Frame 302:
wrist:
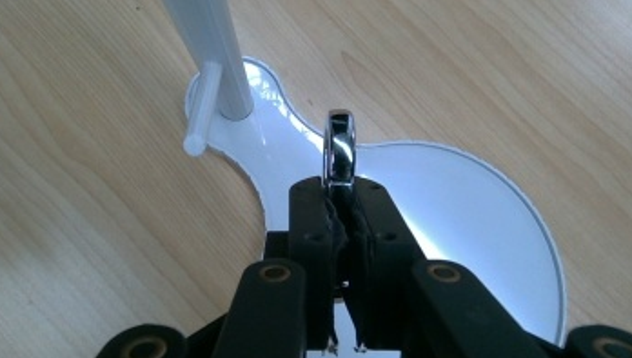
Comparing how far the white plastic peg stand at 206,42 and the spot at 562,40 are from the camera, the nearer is the white plastic peg stand at 206,42.
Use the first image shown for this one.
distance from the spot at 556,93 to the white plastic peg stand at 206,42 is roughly 21.8 cm
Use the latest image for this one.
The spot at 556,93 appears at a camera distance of 25.0 cm.
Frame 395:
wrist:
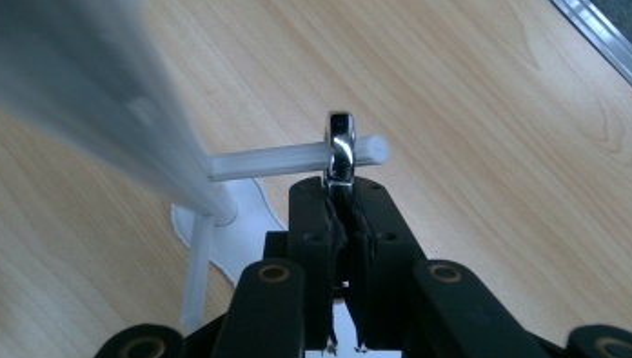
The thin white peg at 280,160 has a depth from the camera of 10.5 cm.
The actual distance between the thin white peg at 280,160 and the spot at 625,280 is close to 28.4 cm.
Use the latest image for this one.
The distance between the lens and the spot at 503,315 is 6.1 cm.
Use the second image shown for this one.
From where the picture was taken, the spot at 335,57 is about 27.5 cm away.
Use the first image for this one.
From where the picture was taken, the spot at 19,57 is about 24.0 cm away.
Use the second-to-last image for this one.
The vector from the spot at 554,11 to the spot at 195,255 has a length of 27.0 cm.
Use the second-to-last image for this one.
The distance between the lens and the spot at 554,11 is 25.8 cm.
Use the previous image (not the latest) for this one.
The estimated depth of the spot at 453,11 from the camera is 25.5 cm.
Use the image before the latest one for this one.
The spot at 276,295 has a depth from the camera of 6.6 cm.
